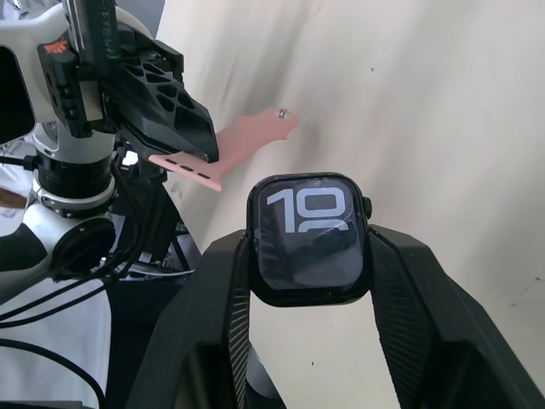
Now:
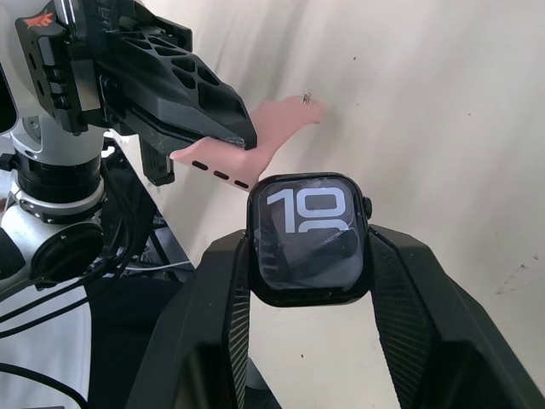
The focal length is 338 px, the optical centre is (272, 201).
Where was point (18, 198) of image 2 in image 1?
[39, 196]
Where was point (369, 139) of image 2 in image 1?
[348, 148]
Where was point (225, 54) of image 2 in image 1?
[233, 73]
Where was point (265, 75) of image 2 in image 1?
[265, 92]
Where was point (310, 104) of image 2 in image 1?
[285, 118]
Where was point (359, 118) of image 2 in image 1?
[341, 130]
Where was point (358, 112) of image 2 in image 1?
[340, 124]
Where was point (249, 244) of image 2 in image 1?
on the gripper
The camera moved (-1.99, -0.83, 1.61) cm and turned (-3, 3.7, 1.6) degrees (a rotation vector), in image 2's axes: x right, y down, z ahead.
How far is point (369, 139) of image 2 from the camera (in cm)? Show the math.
Match in image 1: (348, 148)
Lens distortion: small
Corrected for the turn = (348, 148) rotated by (3, -3.7, -1.6) degrees = (324, 129)
Parallax in x = 324 - 369 = -45 px
Pixels from centre = 324 - 272 = 52 px
Depth = (focal length * move right - pixels from centre * move ahead) / parallax = (338 * (-1.99) - 52 * 1.61) / (-45) = (-672.62 - 83.72) / (-45) = -756.34 / (-45) = 16.8 cm
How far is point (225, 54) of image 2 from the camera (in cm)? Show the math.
Match in image 1: (233, 73)
Lens distortion: small
Corrected for the turn = (233, 73) rotated by (3, -3.7, -1.6) degrees = (206, 52)
Parallax in x = 206 - 225 = -19 px
Pixels from centre = 206 - 272 = -66 px
Depth = (focal length * move right - pixels from centre * move ahead) / parallax = (338 * (-1.99) - (-66) * 1.61) / (-19) = (-672.62 - (-106.26)) / (-19) = -566.36 / (-19) = 29.8 cm
